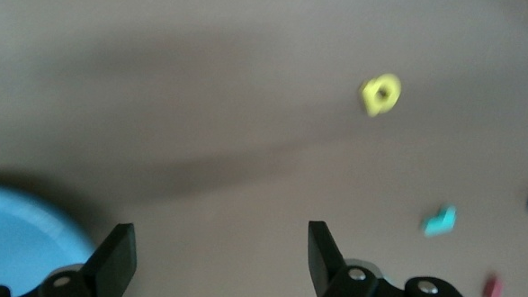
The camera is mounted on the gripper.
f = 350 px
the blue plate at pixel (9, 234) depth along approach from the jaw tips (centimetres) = 10.9
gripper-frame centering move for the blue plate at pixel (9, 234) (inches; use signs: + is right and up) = -7.1, -2.1
